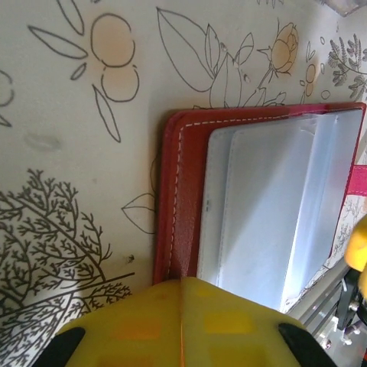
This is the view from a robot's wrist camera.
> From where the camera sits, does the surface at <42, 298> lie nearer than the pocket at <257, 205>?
yes
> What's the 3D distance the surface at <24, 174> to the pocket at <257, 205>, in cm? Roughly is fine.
8 centimetres or so.
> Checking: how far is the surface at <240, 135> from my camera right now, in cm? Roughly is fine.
Around 9 centimetres.
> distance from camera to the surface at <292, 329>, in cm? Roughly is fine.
I'd estimate 6 centimetres.
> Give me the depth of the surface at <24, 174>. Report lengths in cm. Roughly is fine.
That's 5 centimetres.
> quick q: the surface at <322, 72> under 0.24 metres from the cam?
yes
